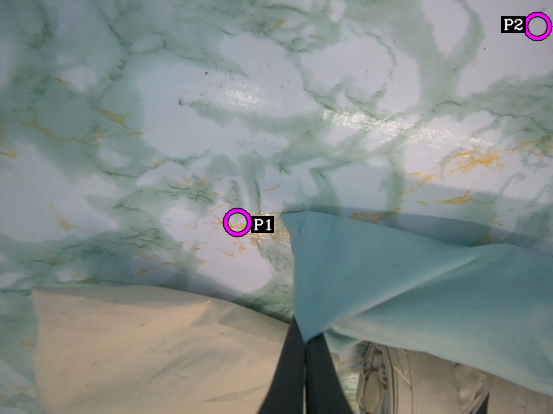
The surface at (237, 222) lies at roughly 0.14 metres from the camera.
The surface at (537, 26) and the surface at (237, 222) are 0.17 metres apart.
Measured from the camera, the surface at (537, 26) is 0.09 metres away.
